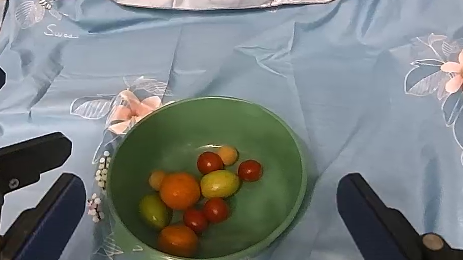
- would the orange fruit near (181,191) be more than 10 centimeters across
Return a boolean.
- false
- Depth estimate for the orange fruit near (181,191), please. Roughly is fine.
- approximately 33 centimeters
